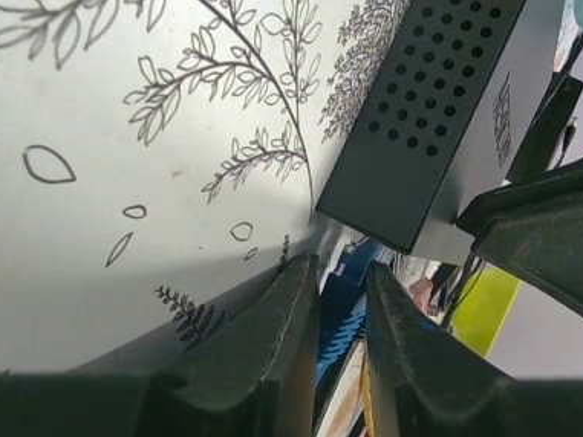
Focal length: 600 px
point 568,86 range from camera:
49.3 centimeters
farthest of point 289,332 and point 415,29:
point 415,29
depth order point 80,38 vs point 308,265 - farther:
point 308,265
point 121,135 camera distance:
7.3 centimeters
depth of point 120,156:
7.5 centimeters
line length point 568,86 to point 308,265:
44.4 centimeters
